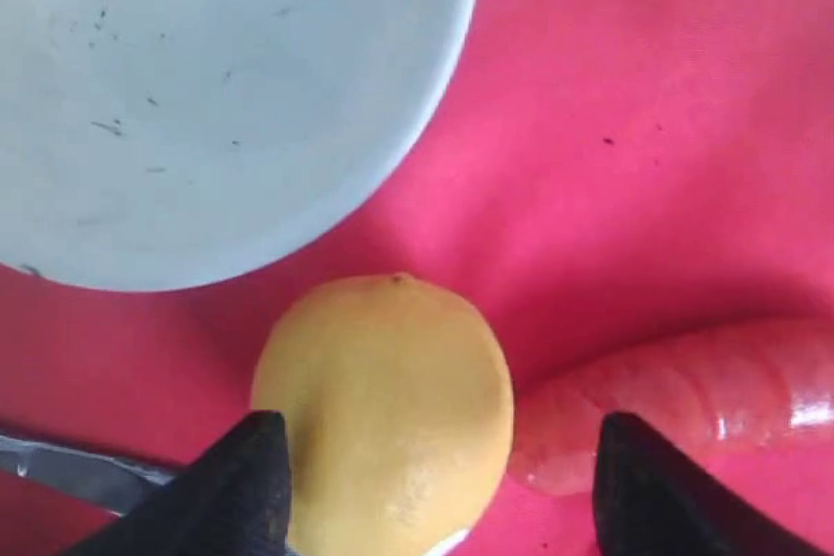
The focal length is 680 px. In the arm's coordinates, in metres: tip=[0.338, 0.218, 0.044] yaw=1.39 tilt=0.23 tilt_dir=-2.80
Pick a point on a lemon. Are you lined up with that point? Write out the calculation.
Lemon: at (381, 425)
Spot straight below the gripper: (451, 448)
Error right in the picture ≈ -0.013 m
Error up in the picture ≈ 0.005 m
Picture right, in the arm's axes = (cos(yaw), sin(yaw)) = (cos(1.39), sin(1.39)) = (0.180, 0.984)
Picture up, in the arm's axes = (-sin(yaw), cos(yaw)) = (-0.984, 0.180)
Move = error right × picture right + error up × picture up = -0.013 × (0.180, 0.984) + 0.005 × (-0.984, 0.180) = (-0.007, -0.012) m
Target = tip + move = (0.338, 0.218) + (-0.007, -0.012) = (0.331, 0.206) m
Distance to move = √((-0.007)² + (-0.012)²) = 0.014 m
Lined up (within 0.02 m)? 0.014 < 0.02, so yes
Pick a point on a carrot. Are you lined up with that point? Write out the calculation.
Carrot: at (706, 397)
Spot straight below the gripper: (451, 448)
Error right in the picture ≈ 0.052 m
Error up in the picture ≈ 0.003 m
Picture right, in the arm's axes = (cos(yaw), sin(yaw)) = (cos(1.39), sin(1.39)) = (0.180, 0.984)
Picture up, in the arm's axes = (-sin(yaw), cos(yaw)) = (-0.984, 0.180)
Move = error right × picture right + error up × picture up = 0.052 × (0.180, 0.984) + 0.003 × (-0.984, 0.180) = (0.006, 0.052) m
Target = tip + move = (0.338, 0.218) + (0.006, 0.052) = (0.344, 0.270) m
Distance to move = √(0.006² + 0.052²) = 0.052 m
Lined up (within 0.02 m)? 0.052 ≥ 0.02, so no
